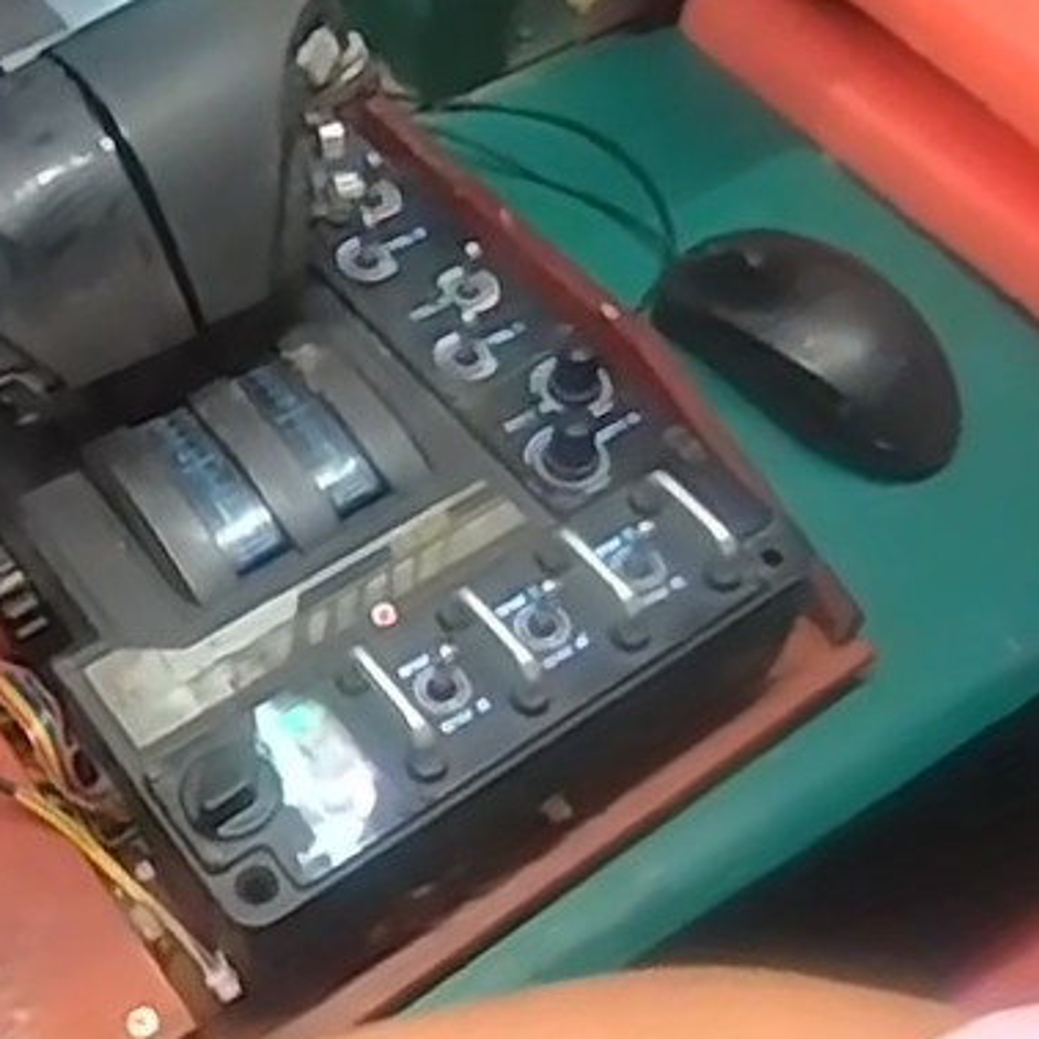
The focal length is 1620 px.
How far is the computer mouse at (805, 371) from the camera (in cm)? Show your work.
Opposite edges: (680, 251), (948, 464)
Actual span ≈ 11.6 cm
Span in the image = √((948 - 680)² + (464 - 251)²) = 342 px
Distance = focal length · actual span / span in the image = 1620 · 11.6 / 342 = 54.9 cm
